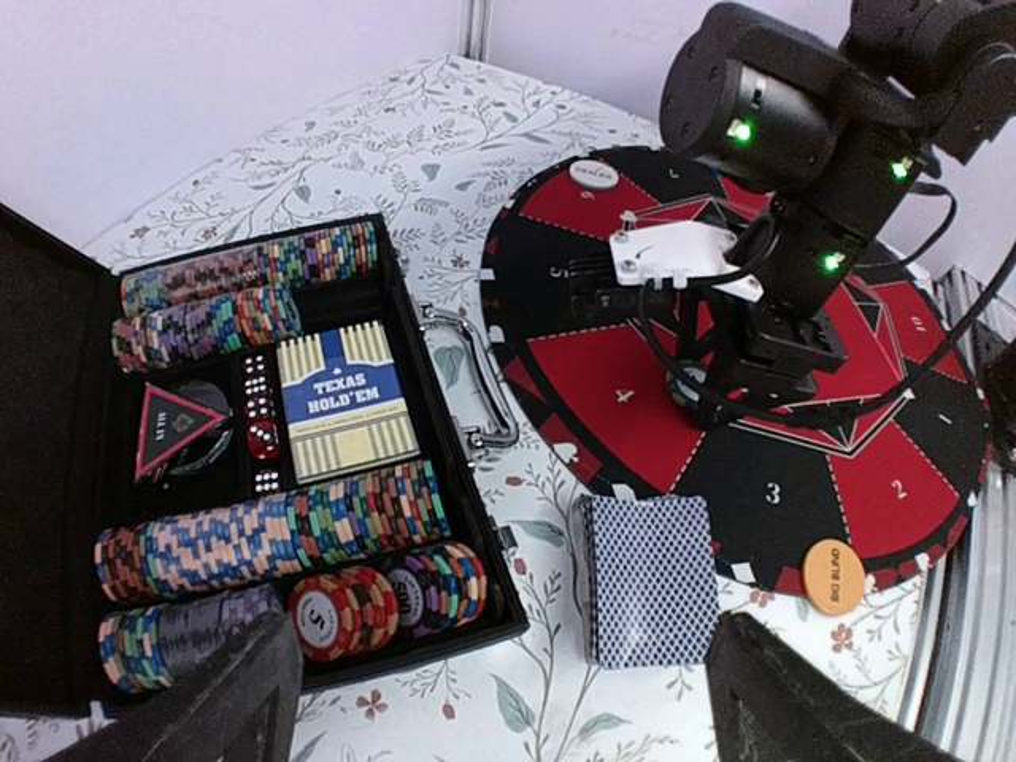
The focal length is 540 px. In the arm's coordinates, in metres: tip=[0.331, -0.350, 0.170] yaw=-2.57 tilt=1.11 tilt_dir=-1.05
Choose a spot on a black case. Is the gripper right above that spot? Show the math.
Black case: at (69, 404)
Going straight down, the gripper lands at: (468, 700)
Offset right in the picture ~ -0.242 m
Offset up in the picture ~ 0.120 m
Picture right, in the arm's axes = (cos(yaw), sin(yaw)) = (cos(-2.57), sin(-2.57)) = (-0.841, -0.541)
Picture up, in the arm's axes = (-sin(yaw), cos(yaw)) = (0.541, -0.841)
Move = offset right * picture right + offset up * picture up = -0.242 * (-0.841, -0.541) + 0.120 * (0.541, -0.841) = (0.268, 0.030) m
New position = tip + move = (0.331, -0.350) + (0.268, 0.030) = (0.599, -0.320) m
Length of the move = sqrt(0.268**2 + 0.030**2) = 0.270 m
Lined up (within 0.02 m)? 0.270 >= 0.02, so no
